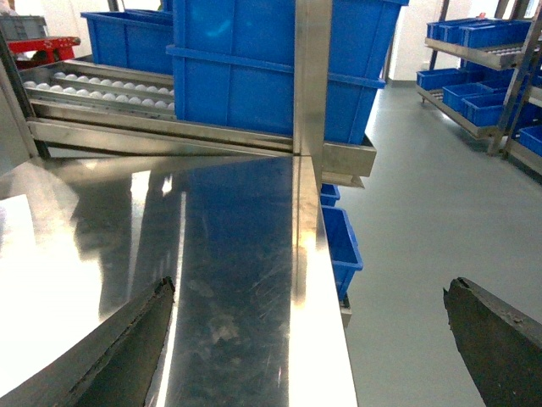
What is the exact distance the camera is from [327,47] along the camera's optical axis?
2.040 feet

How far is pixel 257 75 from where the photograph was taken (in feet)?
2.439

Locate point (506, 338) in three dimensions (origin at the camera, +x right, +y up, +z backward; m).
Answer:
(0.051, -0.028, -0.075)

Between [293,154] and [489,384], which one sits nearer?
[489,384]

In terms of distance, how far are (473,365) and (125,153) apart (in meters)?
0.798

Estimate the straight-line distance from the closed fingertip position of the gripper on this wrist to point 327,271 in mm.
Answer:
322

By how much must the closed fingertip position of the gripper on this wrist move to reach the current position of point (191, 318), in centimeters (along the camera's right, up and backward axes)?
(-9.6, -8.8, -24.9)

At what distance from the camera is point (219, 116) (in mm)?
799

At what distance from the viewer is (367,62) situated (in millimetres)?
715

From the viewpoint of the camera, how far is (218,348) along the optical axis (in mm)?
320

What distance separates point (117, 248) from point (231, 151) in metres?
0.365

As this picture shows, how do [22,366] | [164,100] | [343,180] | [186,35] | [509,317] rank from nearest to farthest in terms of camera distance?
[509,317], [22,366], [186,35], [343,180], [164,100]

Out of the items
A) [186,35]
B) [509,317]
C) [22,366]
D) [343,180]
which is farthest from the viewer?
[343,180]

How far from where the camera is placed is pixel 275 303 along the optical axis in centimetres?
36.9

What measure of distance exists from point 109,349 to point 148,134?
2.463 feet

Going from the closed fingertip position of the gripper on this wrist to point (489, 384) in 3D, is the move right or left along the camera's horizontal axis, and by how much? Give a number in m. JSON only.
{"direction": "right", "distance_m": 0.043}

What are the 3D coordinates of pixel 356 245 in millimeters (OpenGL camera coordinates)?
(274, -116, -1146)

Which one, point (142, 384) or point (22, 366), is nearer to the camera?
point (142, 384)

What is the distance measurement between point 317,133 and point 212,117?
25.9 centimetres

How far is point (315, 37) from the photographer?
615mm

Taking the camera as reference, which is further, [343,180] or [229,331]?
[343,180]

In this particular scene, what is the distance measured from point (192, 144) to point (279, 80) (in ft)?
0.784

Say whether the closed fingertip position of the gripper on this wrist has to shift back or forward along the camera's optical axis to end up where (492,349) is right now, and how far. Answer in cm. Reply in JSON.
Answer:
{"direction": "back", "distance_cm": 2.2}

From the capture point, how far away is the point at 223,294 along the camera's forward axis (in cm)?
38.1

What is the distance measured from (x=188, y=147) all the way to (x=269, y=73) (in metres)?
0.242

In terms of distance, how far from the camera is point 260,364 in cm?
30.5

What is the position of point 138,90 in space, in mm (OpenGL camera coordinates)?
(-427, 377, -1050)
